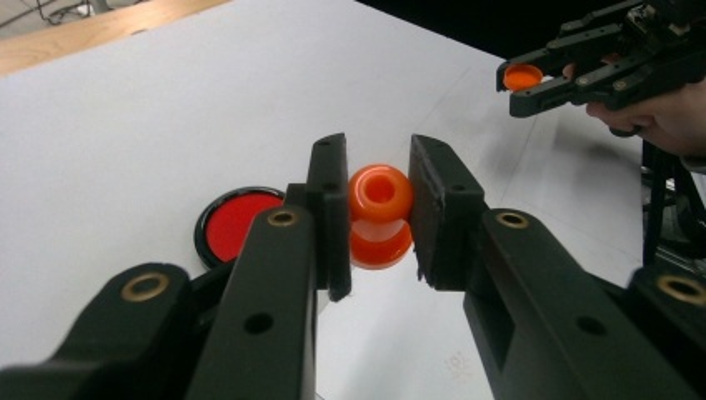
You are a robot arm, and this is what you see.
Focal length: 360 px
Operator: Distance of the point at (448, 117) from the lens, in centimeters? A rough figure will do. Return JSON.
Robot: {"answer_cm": 35}
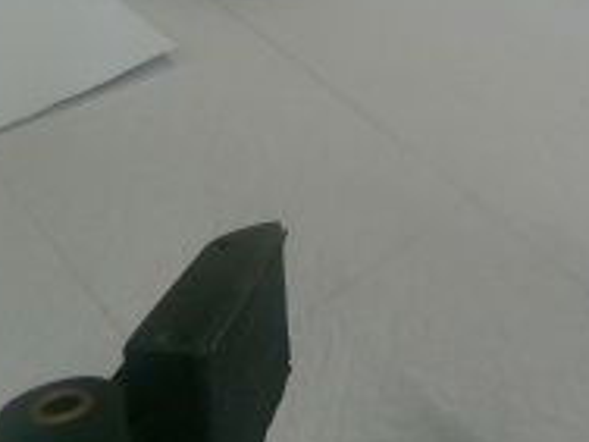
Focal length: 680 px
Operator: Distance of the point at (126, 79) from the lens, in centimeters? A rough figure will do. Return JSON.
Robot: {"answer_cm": 22}
